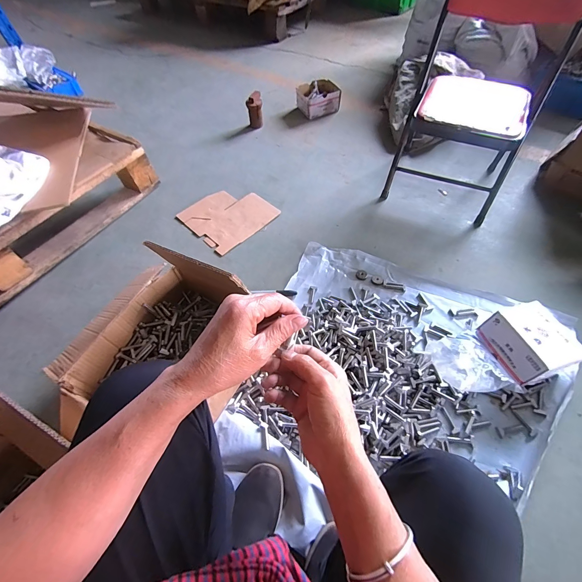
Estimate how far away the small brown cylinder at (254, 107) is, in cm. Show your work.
Opposite edges: (252, 92), (258, 129)
Physical size ≈ 15.6 cm
Apparent size = √((258 - 252)² + (129 - 92)²) = 37 px
Focal length ≈ 310 px
Distance from the camera = focal length × physical size / apparent size = 310 × 15.6 / 37 = 130.7 cm
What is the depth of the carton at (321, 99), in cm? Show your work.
Opposite edges: (296, 99), (341, 99)
Physical size ≈ 20.1 cm
Apparent size = 341 - 296 = 45 px
Distance from the camera = focal length × physical size / apparent size = 310 × 20.1 / 45 = 138.5 cm
